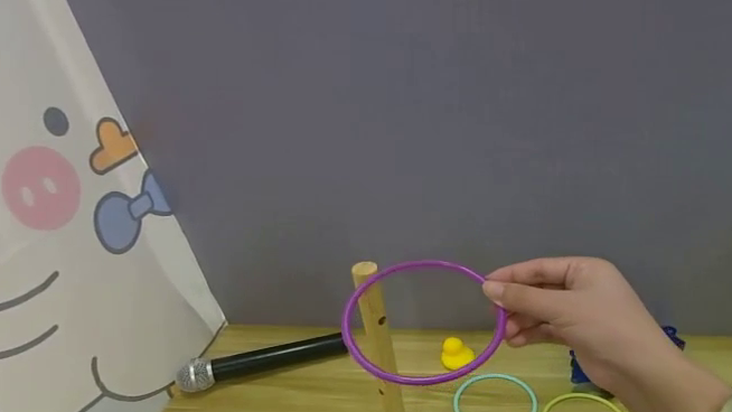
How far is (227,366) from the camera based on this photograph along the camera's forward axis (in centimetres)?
74.7

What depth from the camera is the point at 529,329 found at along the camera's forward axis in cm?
33.3

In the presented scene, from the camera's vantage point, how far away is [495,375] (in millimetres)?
669

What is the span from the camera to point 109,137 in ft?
2.102

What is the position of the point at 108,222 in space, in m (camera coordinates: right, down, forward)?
(-0.280, 0.024, 0.627)

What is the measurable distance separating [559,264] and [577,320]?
2.25 inches

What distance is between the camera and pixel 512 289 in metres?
0.325

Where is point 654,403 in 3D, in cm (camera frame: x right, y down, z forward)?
(16.5, 12.6, 25.6)

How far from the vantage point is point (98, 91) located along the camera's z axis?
0.626 m

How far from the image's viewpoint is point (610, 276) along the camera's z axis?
0.995ft

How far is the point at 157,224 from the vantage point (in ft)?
2.373

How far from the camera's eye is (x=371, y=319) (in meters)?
0.404

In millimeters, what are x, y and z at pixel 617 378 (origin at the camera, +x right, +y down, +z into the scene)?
(148, 113, 268)
